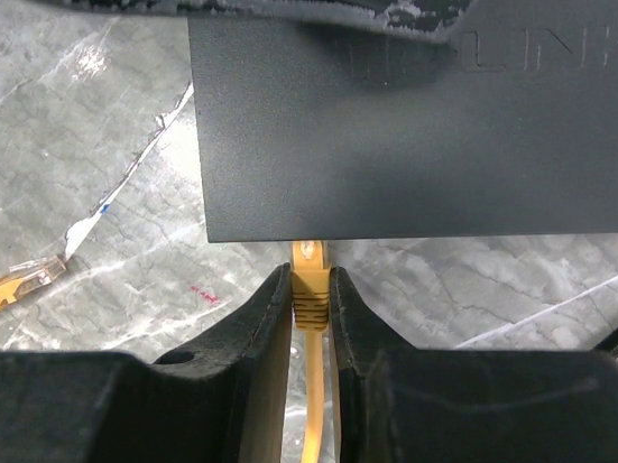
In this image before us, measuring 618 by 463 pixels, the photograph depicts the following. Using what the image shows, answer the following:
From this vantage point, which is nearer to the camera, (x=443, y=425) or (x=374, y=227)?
(x=443, y=425)

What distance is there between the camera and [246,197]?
0.406ft

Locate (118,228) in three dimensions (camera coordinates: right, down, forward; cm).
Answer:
(-6.9, -0.1, 16.2)

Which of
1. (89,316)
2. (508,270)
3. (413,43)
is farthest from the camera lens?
(89,316)

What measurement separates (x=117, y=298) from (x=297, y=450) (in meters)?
0.091

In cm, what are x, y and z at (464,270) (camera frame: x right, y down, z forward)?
(5.4, 1.3, 15.0)

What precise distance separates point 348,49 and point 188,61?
0.202ft

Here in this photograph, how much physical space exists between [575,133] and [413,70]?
0.046 meters

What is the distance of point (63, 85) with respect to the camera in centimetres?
15.4

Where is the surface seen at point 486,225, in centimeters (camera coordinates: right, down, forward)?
(4.9, -0.2, 11.9)

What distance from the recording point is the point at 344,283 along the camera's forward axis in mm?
124

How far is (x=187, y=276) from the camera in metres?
0.163

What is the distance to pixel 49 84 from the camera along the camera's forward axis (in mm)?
154

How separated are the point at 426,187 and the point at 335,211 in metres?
0.025

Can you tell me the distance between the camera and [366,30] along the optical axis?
0.110 meters

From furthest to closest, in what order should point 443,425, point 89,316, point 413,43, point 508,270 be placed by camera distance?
1. point 89,316
2. point 508,270
3. point 413,43
4. point 443,425

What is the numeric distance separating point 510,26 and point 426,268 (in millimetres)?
79

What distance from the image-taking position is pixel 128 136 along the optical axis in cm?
15.5

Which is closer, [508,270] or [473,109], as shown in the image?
[473,109]

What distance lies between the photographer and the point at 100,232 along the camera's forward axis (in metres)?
0.164

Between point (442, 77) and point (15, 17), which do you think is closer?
point (442, 77)

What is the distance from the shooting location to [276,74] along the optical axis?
0.373 feet

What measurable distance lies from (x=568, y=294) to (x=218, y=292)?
123 mm
